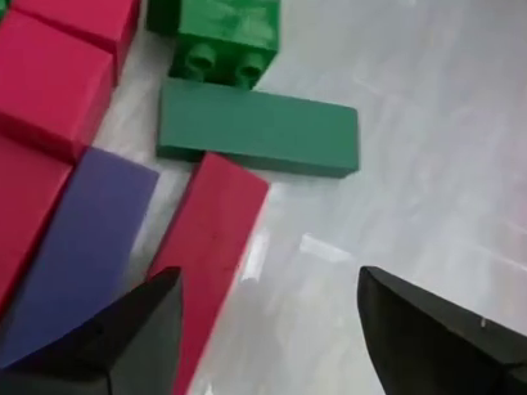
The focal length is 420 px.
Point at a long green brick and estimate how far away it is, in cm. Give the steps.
Position in the image: (285, 134)
Edges: (160, 116), (357, 145)
Size in the image = √((357 − 160)² + (145 − 116)²) = 199 px
Real size ≈ 7.2 cm
Depth = focal length × real size / size in the image = 420 × 7.2 / 199 = 15.2 cm
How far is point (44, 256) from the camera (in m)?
0.114
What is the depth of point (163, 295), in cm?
8.6
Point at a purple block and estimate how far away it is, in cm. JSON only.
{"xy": [71, 284], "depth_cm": 11.5}
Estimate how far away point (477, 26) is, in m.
0.202
